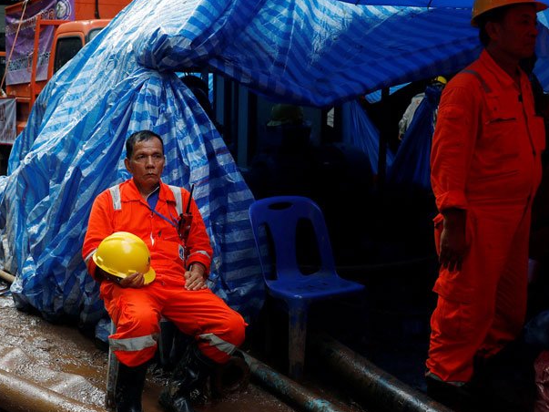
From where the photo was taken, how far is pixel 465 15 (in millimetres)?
6280

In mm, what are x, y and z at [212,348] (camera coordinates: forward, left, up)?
(3715, 279, -642)

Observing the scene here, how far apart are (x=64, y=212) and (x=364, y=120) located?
4717 mm

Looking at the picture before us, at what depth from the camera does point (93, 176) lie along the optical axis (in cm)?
484

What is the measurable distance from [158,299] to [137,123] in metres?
1.38

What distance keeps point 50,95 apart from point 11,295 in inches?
69.1

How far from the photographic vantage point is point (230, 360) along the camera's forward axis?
3930 mm

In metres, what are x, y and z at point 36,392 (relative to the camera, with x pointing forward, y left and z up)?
(3.46, 1.03, -0.81)

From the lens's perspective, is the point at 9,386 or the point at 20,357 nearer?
the point at 9,386

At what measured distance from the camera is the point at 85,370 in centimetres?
449

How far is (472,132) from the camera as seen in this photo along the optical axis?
12.4 ft

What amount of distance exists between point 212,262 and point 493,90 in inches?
64.0

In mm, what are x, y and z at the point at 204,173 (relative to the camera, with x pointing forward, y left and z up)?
(4532, 385, 176)

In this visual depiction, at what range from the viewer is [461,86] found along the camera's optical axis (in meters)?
3.80

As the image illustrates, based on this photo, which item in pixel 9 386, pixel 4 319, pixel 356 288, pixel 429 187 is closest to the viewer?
pixel 9 386

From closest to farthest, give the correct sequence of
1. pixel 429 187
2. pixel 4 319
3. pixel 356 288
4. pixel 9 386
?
1. pixel 9 386
2. pixel 356 288
3. pixel 4 319
4. pixel 429 187

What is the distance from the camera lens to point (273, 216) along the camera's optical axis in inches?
189

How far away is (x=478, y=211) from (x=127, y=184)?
5.18ft

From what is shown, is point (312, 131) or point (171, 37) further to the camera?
point (312, 131)

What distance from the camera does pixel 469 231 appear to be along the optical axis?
12.5 ft

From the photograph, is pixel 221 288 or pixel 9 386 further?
pixel 221 288

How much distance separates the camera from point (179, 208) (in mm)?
4024

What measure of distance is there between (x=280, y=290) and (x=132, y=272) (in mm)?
1018
